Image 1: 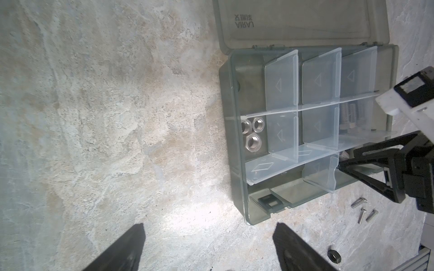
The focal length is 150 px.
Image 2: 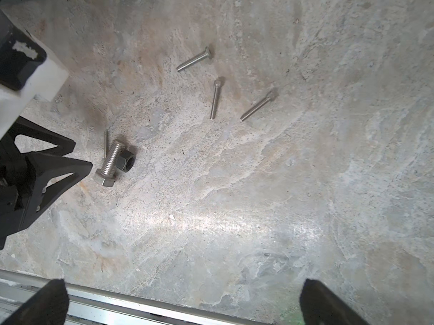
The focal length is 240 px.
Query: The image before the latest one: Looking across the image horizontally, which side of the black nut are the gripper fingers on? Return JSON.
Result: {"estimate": "left"}
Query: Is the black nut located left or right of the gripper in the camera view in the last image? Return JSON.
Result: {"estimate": "left"}
